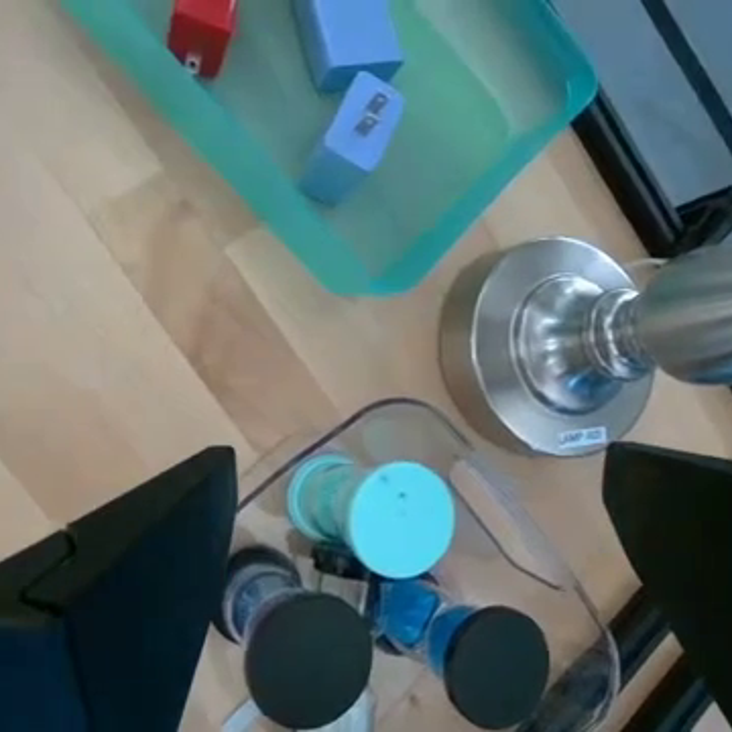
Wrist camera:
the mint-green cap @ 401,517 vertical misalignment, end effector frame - down by 0.09m
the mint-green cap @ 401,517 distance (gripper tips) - 0.15m
